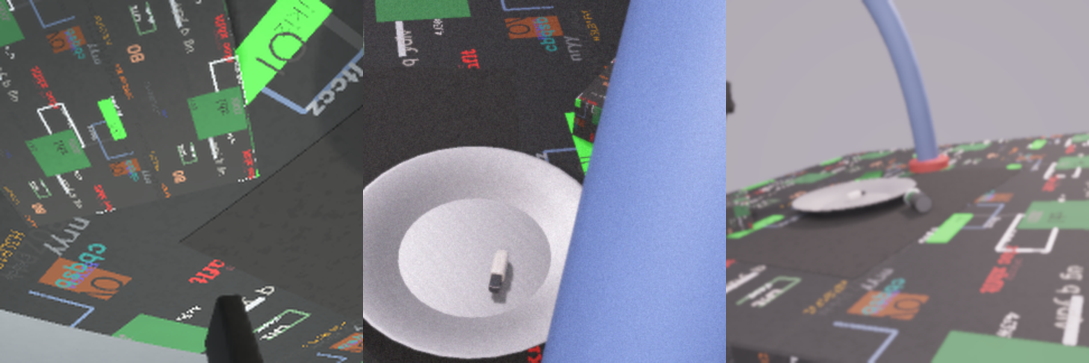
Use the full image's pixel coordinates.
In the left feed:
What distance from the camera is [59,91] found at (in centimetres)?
17.2

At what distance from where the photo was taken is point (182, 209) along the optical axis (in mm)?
298

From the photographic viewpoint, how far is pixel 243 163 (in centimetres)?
21.1

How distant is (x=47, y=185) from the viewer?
0.208 metres

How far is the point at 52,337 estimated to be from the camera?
7.530 feet

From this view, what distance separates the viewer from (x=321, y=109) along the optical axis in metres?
0.251

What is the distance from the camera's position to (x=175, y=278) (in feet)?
1.173

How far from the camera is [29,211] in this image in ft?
0.717

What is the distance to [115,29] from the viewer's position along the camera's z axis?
15.6 cm
